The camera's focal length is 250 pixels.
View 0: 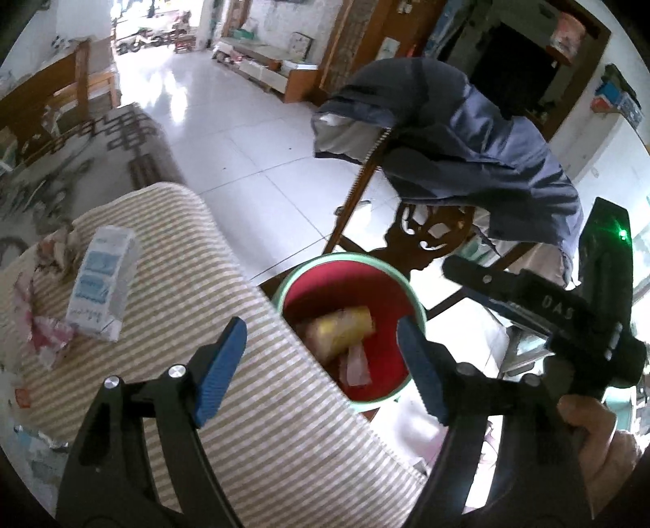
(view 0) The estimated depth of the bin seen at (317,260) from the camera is 15.6in.
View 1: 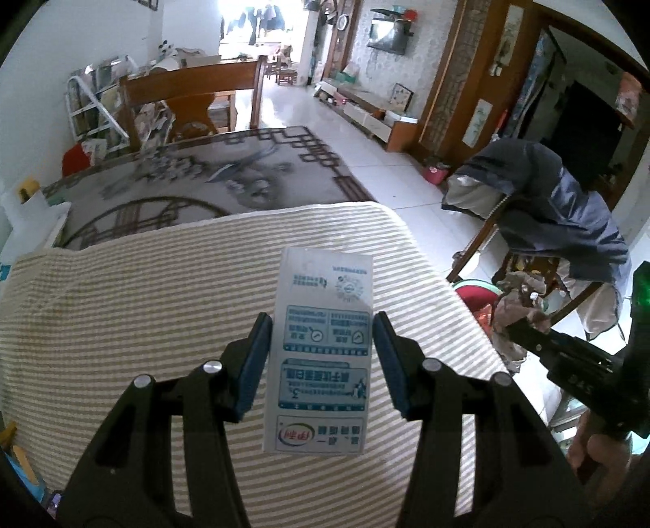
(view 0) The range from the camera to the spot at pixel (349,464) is 6.9in.
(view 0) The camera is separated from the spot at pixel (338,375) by 16.3in.
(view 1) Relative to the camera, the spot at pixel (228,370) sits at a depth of 3.1in.
